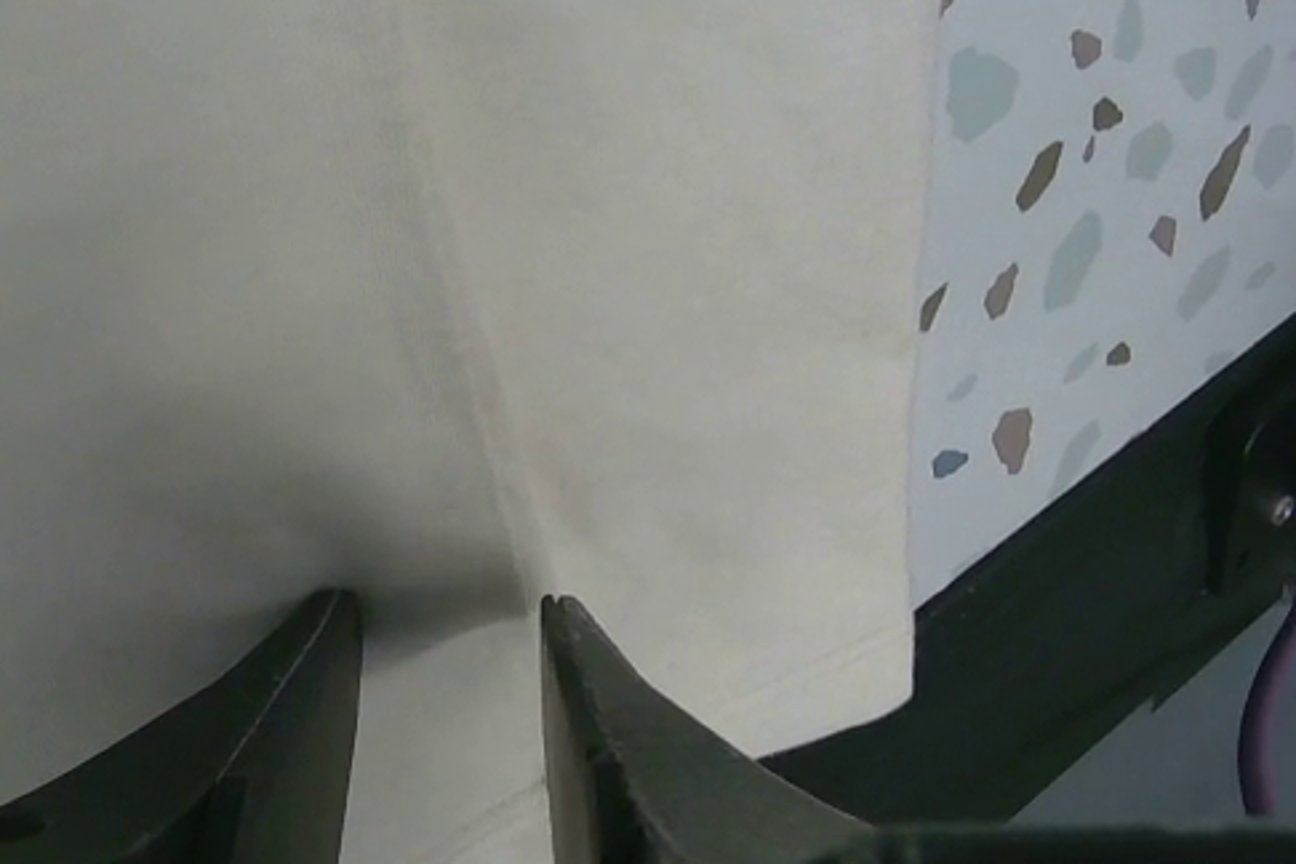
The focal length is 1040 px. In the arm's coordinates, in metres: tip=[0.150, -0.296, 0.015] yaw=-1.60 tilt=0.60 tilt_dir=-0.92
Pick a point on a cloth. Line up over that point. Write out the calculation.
Cloth: pixel (193, 206)
Going straight down, the gripper lands at: (422, 584)
Gap right in the image ≈ -0.026 m
Gap up in the image ≈ 0.058 m
Image right, in the arm's axes = (cos(yaw), sin(yaw)) = (cos(-1.60), sin(-1.60)) = (-0.029, -1.000)
Image up, in the arm's axes = (-sin(yaw), cos(yaw)) = (1.000, -0.029)
Move = gap right * image right + gap up * image up = -0.026 * (-0.029, -1.000) + 0.058 * (1.000, -0.029) = (0.059, 0.024) m
Target = tip + move = (0.150, -0.296) + (0.059, 0.024) = (0.209, -0.272) m
Length of the move = sqrt(0.059^2 + 0.024^2) = 0.064 m
Lined up to begin with (within 0.02 m)? 0.064 >= 0.02, so no
